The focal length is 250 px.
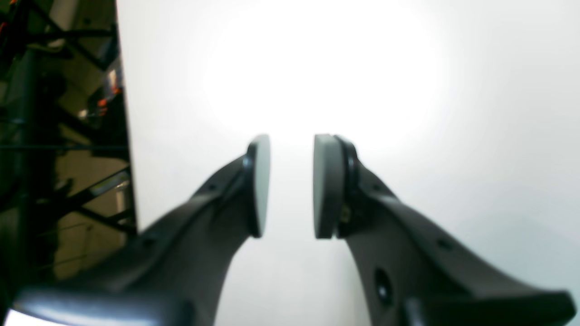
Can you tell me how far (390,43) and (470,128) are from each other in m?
0.084

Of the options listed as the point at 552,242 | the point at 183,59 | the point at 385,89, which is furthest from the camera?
the point at 183,59

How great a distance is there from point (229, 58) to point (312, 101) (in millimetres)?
125

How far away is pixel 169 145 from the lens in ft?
1.047

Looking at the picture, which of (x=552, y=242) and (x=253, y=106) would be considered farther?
(x=253, y=106)

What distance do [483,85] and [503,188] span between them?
0.211 ft

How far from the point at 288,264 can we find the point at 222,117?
0.168 m

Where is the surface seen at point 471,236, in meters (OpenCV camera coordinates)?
(0.107, 0.043, 0.148)

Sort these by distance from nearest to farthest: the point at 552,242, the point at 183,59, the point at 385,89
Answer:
the point at 552,242 < the point at 385,89 < the point at 183,59

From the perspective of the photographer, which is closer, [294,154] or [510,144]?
[510,144]

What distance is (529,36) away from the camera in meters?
0.142

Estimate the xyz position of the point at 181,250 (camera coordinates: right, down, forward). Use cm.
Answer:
(-2.8, 2.1, 6.1)

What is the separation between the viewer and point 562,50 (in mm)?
134

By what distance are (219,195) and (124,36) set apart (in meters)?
0.458

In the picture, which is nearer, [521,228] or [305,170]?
[521,228]

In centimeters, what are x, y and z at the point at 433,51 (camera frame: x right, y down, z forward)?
(9.5, -7.9, 16.9)

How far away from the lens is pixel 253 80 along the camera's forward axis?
253 millimetres

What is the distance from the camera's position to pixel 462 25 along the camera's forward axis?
0.160m

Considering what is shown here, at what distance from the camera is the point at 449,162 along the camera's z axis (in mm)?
158

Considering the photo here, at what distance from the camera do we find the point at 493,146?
0.482 feet

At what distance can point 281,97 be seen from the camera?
9.14 inches

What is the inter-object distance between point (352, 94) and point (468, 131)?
0.084 meters

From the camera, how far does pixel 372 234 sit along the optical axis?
0.083 metres
